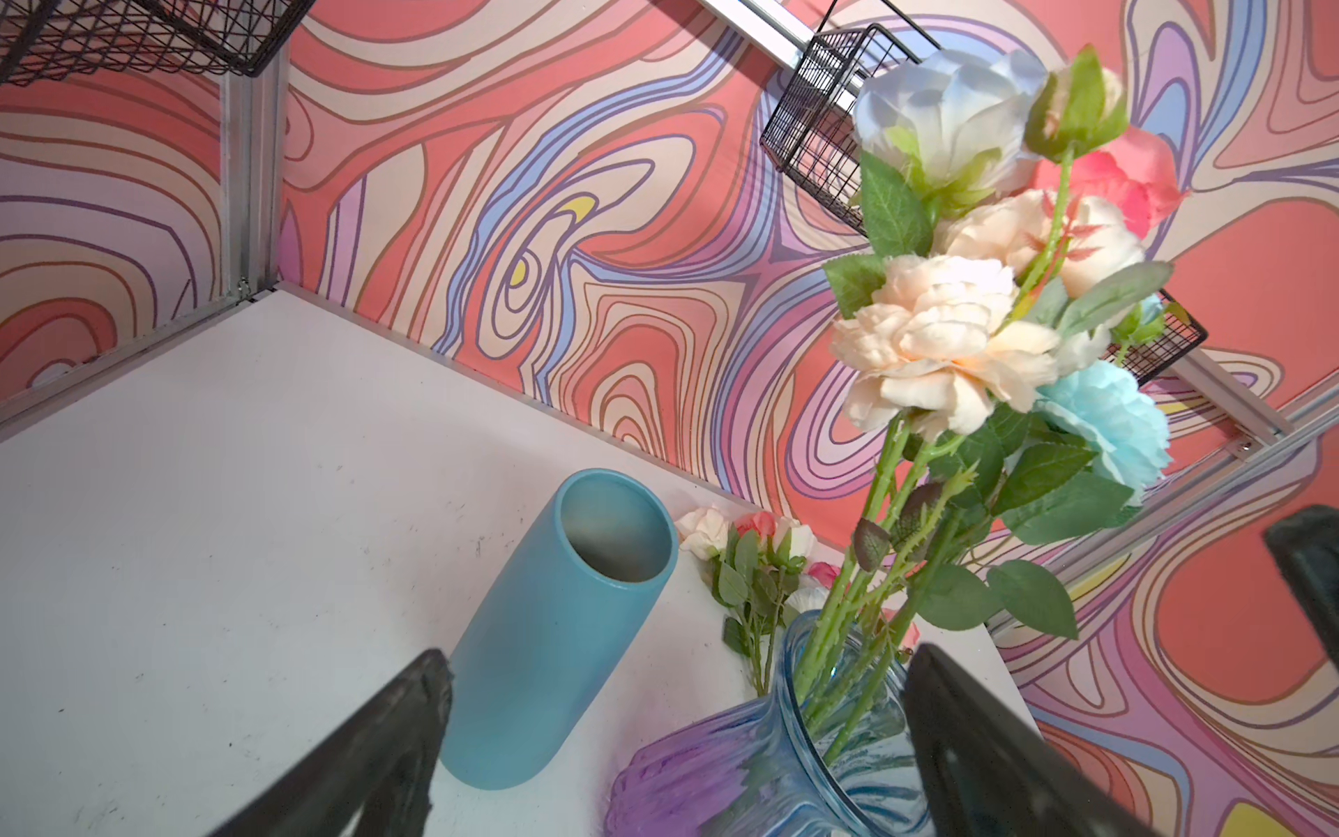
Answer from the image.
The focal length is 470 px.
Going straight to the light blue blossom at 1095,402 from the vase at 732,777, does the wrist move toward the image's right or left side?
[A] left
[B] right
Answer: B
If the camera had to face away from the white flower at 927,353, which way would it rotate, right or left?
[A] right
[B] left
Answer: B
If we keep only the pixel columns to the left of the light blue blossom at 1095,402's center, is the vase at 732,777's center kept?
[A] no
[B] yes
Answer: B
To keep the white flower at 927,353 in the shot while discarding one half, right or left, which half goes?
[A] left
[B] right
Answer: A
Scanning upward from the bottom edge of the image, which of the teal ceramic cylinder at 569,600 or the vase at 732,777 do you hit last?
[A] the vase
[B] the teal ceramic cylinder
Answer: B
